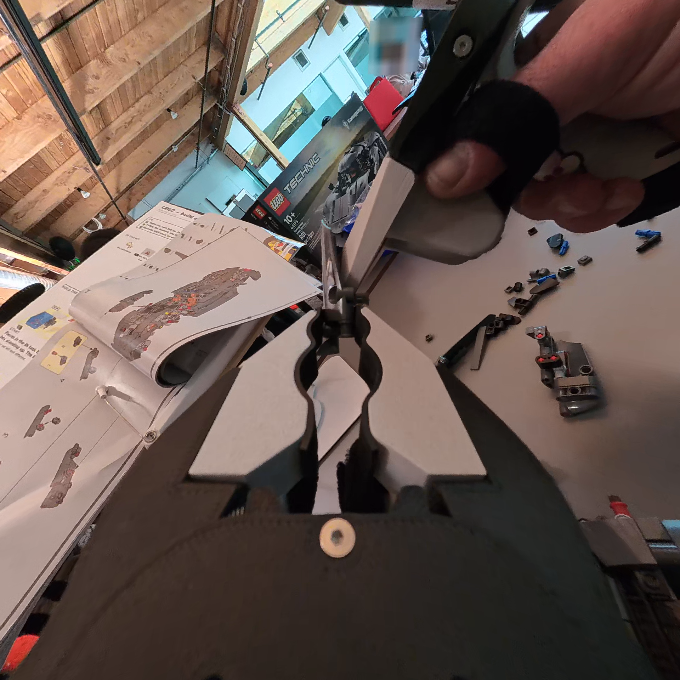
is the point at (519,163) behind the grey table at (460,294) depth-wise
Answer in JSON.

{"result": false}

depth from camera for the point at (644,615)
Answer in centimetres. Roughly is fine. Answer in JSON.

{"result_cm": 11}

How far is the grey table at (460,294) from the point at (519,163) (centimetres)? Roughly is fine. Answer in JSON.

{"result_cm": 28}

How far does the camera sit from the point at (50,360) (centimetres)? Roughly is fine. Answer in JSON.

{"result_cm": 33}

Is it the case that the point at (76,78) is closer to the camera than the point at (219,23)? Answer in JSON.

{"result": true}

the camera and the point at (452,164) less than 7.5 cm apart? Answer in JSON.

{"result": false}

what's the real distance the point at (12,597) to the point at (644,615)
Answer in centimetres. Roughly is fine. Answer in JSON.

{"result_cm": 41}

